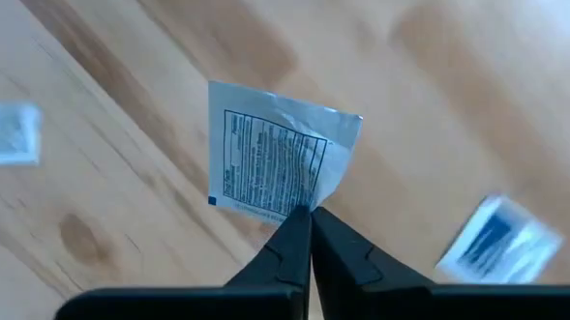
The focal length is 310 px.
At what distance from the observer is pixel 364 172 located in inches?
6.79

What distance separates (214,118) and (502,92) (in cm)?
16.2

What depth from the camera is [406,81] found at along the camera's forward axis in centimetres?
17.1

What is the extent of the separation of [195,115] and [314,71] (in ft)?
0.223

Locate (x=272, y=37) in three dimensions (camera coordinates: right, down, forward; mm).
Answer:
(-7, -66, 168)

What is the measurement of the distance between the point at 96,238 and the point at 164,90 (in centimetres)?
8.8

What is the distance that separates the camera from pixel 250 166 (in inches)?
4.37

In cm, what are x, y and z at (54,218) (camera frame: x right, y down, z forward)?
(-12.4, 3.2, 16.6)

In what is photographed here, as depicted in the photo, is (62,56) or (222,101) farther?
(62,56)

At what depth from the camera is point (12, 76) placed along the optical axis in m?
0.163

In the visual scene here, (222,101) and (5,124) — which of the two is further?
(5,124)

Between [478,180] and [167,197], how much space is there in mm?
173

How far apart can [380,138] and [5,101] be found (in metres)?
0.201

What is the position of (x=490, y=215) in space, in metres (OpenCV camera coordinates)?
(0.117, 0.031, 0.176)

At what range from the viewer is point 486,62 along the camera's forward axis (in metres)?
0.173

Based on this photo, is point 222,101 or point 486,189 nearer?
point 222,101

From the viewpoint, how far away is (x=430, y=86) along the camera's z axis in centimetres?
17.2

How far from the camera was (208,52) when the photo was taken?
0.167m

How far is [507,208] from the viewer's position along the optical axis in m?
0.177

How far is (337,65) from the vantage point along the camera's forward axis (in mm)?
170

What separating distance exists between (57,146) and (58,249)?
5.6cm
